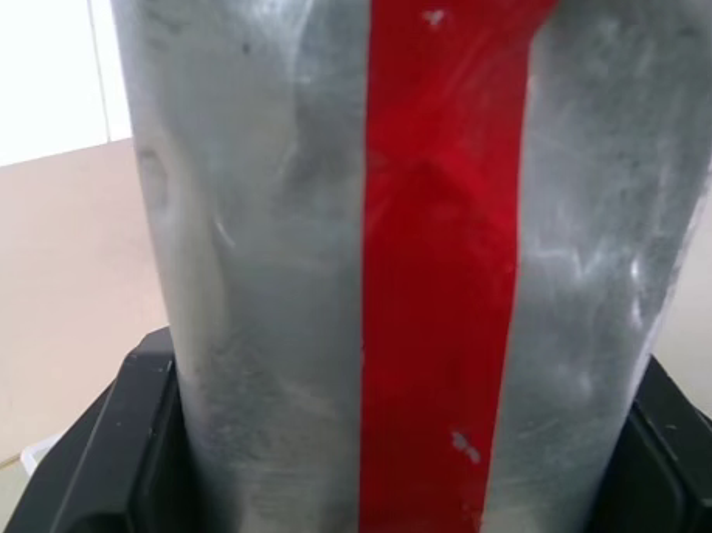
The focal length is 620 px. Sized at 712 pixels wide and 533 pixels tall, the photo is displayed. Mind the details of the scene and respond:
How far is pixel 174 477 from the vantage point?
6.4 cm

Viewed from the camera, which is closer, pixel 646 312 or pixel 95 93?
pixel 646 312

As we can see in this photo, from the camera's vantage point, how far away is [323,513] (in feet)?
0.203

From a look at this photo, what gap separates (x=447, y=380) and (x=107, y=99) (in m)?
0.656

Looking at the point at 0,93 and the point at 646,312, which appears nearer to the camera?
the point at 646,312

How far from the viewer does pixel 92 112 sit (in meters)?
0.619

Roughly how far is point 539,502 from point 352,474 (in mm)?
20

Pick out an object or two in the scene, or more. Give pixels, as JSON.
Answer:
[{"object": "jar", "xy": [435, 282]}]

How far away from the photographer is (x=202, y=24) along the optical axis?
5.5 cm

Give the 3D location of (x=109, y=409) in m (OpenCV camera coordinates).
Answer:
(-0.027, 0.016, 0.064)

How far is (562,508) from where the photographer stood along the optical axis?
0.066m

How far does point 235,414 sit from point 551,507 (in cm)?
3.5

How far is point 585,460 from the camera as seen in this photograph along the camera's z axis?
0.064 meters

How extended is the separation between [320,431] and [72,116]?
637mm

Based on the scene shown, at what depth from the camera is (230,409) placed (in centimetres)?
5.9

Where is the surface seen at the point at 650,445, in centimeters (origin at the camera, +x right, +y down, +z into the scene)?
(3.0, 1.9, 6.4)

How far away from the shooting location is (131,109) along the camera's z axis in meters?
0.060
